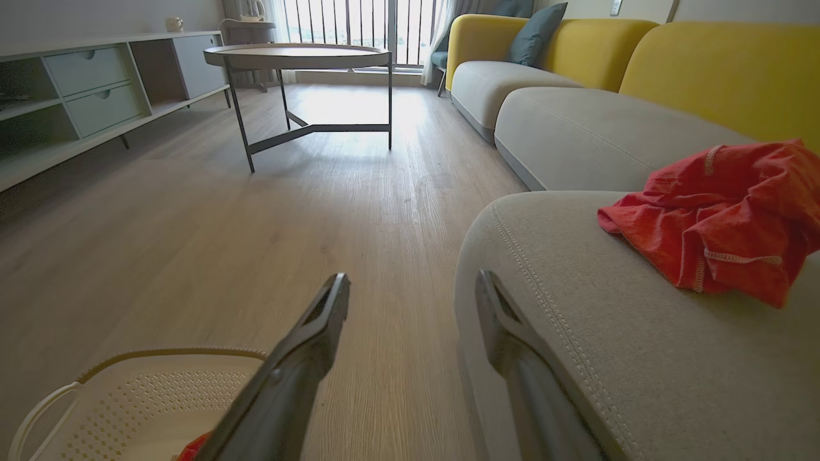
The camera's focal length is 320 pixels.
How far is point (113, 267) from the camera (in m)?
0.854
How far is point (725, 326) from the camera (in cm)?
24.4
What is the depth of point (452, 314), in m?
0.739
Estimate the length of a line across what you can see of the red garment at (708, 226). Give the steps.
Physical span ≈ 13.0 cm
Opposite edges: (708, 150), (708, 292)
Apparent span = 292 − 150 = 142 px
